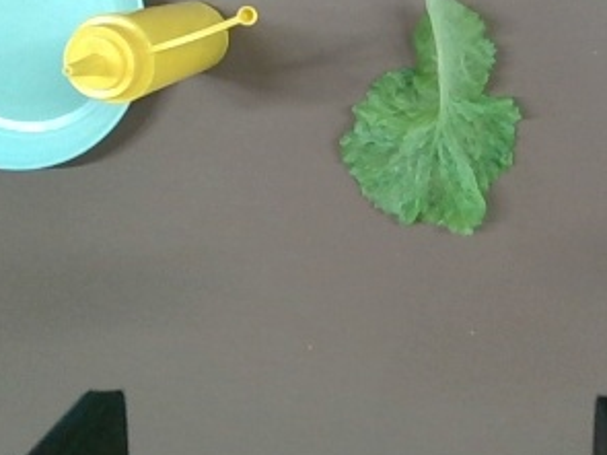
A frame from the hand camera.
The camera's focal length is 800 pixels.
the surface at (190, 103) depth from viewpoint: 23 inches
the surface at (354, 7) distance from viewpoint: 21 inches
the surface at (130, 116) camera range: 23 inches
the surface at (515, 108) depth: 21 inches
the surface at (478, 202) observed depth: 21 inches
